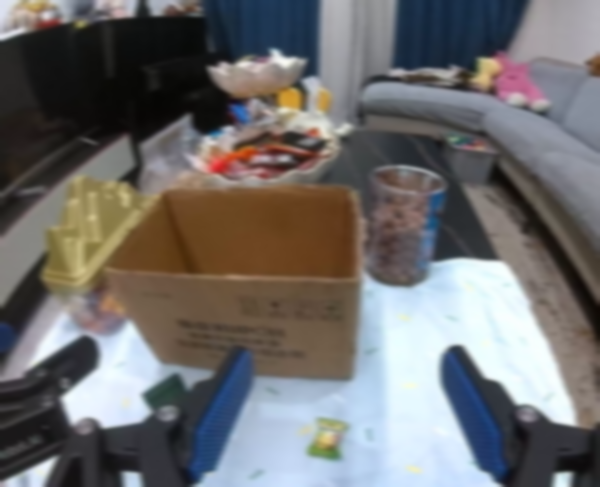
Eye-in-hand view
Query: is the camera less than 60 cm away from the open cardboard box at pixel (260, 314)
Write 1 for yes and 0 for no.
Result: 1
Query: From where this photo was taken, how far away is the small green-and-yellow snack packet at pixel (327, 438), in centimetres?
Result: 25.0 cm.
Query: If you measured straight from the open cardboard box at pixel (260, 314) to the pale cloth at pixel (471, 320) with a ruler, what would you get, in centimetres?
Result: 27.3 cm.
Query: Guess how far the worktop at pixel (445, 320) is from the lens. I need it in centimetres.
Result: 35.8 cm.
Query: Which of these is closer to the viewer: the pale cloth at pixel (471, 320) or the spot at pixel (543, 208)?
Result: The pale cloth at pixel (471, 320).
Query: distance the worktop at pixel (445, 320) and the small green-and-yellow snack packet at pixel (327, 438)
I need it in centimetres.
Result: 21.1 cm.
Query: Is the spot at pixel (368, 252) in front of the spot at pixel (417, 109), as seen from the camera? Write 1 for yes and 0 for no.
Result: 1
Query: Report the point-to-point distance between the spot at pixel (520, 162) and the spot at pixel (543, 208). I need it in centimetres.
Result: 25.7 cm.
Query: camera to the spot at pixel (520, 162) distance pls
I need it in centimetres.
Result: 111.0 cm.
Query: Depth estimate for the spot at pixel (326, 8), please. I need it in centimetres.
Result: 198.1 cm.
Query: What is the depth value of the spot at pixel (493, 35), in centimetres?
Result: 181.2 cm.
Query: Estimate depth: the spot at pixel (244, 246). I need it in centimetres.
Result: 39.8 cm.
